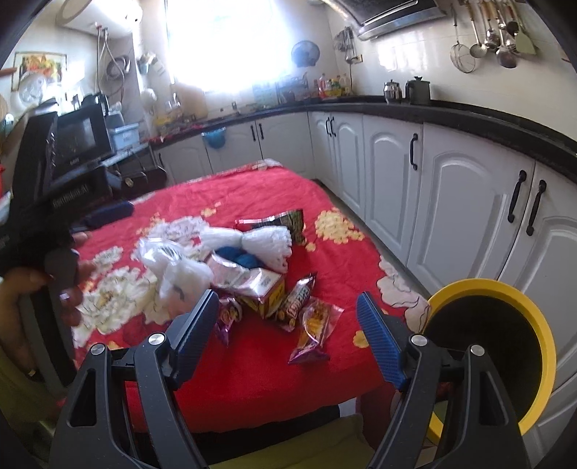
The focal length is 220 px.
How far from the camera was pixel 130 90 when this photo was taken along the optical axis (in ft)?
4.239

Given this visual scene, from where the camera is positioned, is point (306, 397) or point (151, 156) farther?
point (151, 156)

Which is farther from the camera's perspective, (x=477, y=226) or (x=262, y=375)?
(x=477, y=226)

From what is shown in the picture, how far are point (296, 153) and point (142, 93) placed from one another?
1532 mm

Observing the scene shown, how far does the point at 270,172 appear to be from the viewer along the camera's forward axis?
63.5 cm

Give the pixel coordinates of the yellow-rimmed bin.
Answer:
[490, 286]

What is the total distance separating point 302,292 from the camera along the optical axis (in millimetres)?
233

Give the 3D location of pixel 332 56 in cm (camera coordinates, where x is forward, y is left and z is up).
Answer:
(172.9, -44.7, 183.0)

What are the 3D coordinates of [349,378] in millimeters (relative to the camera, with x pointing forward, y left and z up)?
(167, -55, -130)

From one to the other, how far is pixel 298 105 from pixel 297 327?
1.785 metres

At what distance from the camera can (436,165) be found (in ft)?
1.803

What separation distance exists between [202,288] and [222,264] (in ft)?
0.169

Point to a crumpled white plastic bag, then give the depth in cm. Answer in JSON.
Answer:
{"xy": [177, 268], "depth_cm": 19.8}

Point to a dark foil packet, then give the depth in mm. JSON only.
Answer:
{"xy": [290, 220], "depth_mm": 309}

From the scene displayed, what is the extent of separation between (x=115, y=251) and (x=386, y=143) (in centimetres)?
96.3

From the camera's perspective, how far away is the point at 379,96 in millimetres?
1119

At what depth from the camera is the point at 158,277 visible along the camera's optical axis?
252mm

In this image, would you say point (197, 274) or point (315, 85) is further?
point (315, 85)

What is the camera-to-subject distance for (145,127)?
1480 mm

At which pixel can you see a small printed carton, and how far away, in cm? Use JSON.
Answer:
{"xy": [260, 286], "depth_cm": 21.7}

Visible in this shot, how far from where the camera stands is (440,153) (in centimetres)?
51.6
